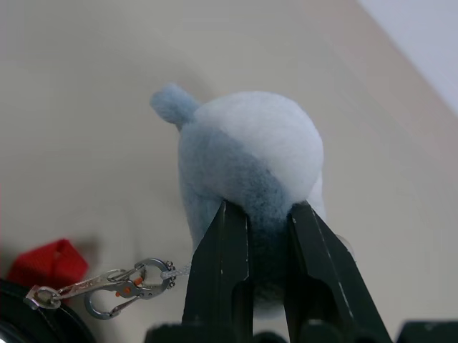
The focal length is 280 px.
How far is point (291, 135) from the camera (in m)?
0.08
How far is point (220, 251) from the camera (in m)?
0.07
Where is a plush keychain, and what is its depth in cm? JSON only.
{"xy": [250, 148], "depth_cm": 7.7}
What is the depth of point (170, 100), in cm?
9.3
